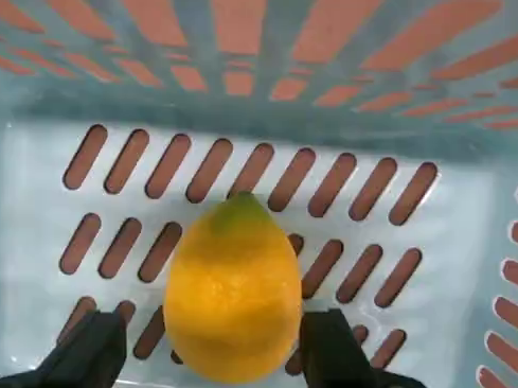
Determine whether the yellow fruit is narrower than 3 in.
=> yep
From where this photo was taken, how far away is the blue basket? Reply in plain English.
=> Estimated at 3 in.
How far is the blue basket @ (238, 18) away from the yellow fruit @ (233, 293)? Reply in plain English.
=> Close to 4 in.
